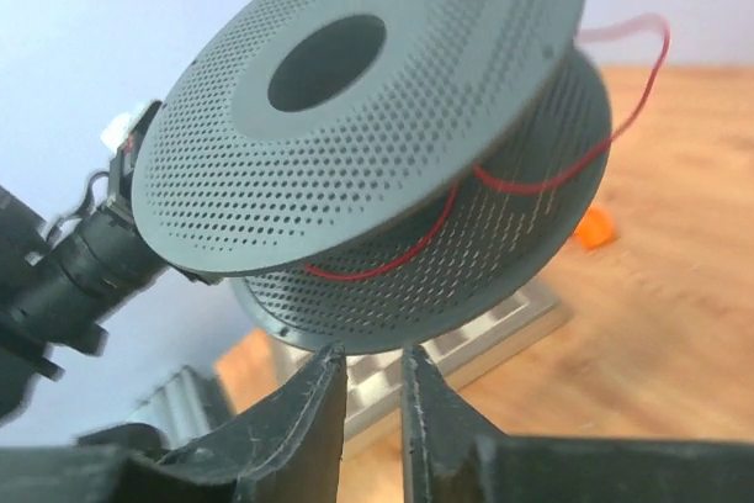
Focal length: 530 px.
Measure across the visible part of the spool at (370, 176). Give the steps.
Physical size ≈ 19.0 cm
Endpoints: (134, 176), (600, 176)
Size in pixels = 600 - 134 = 466 px
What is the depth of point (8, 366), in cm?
32.4
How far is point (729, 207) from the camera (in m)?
0.473
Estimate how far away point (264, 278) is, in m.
0.248
